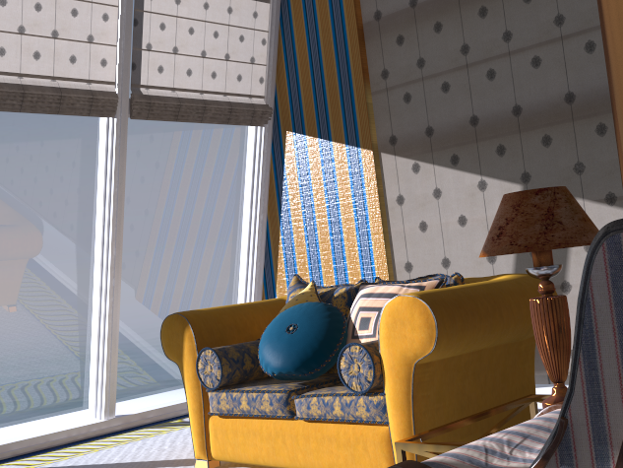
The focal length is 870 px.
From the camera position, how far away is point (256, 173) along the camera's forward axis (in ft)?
22.9

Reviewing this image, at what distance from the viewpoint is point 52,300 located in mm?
28197

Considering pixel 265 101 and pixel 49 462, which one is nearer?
pixel 49 462

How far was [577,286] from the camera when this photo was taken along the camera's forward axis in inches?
212

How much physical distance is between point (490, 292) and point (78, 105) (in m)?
3.09

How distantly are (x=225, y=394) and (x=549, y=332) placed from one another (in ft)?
5.93

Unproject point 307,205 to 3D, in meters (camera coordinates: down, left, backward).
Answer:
(-0.22, 0.03, -6.76)

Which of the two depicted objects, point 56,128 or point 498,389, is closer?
point 498,389

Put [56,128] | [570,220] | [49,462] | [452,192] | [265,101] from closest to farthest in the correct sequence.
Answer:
[570,220], [49,462], [452,192], [265,101], [56,128]

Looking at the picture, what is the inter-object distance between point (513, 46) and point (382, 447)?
117 inches

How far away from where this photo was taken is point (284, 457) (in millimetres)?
4096

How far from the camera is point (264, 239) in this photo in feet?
23.1

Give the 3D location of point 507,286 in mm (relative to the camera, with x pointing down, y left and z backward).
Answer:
(232, -870, -3954)

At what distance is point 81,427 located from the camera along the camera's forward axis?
592 centimetres

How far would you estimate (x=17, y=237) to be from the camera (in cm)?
2755

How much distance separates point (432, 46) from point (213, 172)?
26225mm

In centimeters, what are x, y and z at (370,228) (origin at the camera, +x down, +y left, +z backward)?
(-4, -42, -636)

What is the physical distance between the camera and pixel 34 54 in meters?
5.35

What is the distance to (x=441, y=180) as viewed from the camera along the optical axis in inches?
235

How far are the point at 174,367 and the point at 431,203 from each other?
85.0 feet

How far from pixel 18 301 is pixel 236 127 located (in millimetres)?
10324

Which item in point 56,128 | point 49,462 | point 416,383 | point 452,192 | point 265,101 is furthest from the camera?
point 56,128

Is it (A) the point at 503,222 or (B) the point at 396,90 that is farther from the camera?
(B) the point at 396,90
